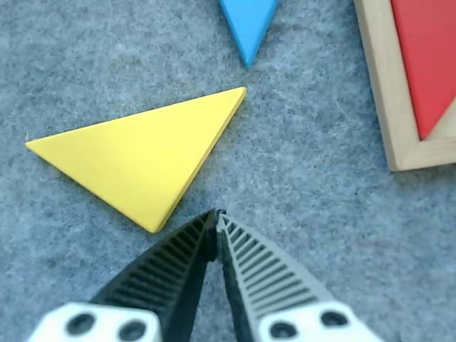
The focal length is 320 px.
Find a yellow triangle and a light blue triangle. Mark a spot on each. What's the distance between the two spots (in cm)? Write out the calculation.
Yellow triangle: pixel (142, 160), depth: about 12.4 cm
Light blue triangle: pixel (249, 22), depth: about 12.3 cm
Gap across the image: about 6.7 cm
Depth gap = 12.4 - 12.3 = 0.1 cm
Total distance = sqrt(gap across the image^2 + depth gap^2) = sqrt(6.7^2 + 0.1^2) = 6.7 cm
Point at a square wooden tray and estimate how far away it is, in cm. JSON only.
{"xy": [381, 107], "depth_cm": 11.7}
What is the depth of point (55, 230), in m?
0.135
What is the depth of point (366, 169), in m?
0.124
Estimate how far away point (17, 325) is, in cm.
13.5
